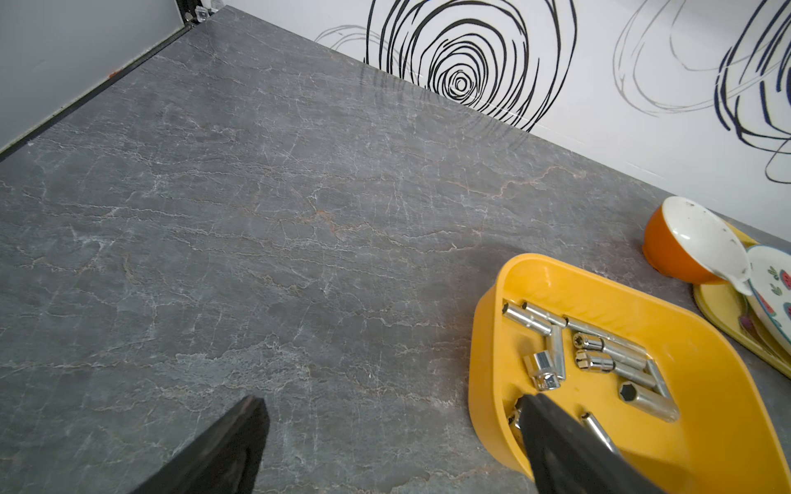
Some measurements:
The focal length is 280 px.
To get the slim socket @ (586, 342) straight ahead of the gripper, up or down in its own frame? down
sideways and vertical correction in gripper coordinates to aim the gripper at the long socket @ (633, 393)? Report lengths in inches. 9.0 to the right, then 5.7 down
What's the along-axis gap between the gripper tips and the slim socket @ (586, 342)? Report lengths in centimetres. 14.7
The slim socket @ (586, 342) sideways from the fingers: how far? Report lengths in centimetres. 19.5 to the right
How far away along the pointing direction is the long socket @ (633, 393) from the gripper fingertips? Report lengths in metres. 0.113
